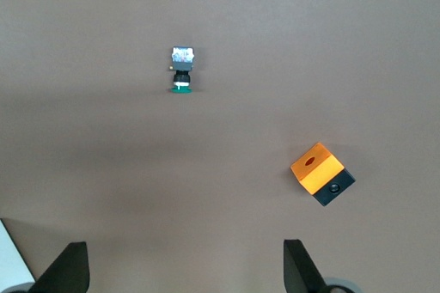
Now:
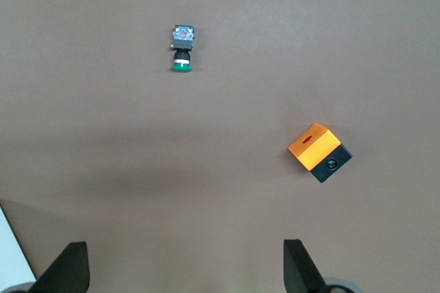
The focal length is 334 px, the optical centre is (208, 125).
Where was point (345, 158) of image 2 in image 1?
[349, 182]
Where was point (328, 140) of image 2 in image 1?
[331, 164]
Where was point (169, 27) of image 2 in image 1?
[168, 47]
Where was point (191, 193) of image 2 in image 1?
[193, 211]
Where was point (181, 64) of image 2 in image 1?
[181, 87]
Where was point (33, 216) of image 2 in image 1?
[37, 234]
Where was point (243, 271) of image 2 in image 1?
[246, 283]
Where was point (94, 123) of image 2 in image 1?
[94, 144]
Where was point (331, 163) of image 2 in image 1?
[334, 187]
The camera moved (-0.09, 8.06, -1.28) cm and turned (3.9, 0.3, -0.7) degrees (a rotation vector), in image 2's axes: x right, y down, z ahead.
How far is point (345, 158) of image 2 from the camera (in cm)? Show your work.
Same point in image 1: (349, 182)
Lens distortion: small
Without the rotation = (349, 182) rotated by (-3.9, -0.3, 0.7) degrees = (348, 207)
Disparity in y = 207 - 158 = 49 px
Pixels from centre = 207 - 125 = 82 px
Depth = (focal length · move down - pixels from centre · move ahead) / disparity = (334 · 8.06 - 82 · (-1.28)) / 49 = (2692.04 - (-104.96)) / 49 = 2797 / 49 = 57.1 cm
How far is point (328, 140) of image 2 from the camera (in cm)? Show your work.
Same point in image 1: (331, 164)
Lens distortion: small
Without the rotation = (331, 164) rotated by (-3.9, -0.3, 0.7) degrees = (330, 189)
Disparity in y = 189 - 140 = 49 px
Pixels from centre = 189 - 125 = 64 px
Depth = (focal length · move down - pixels from centre · move ahead) / disparity = (334 · 8.06 - 64 · (-1.28)) / 49 = (2692.04 - (-81.92)) / 49 = 2773.96 / 49 = 56.6 cm
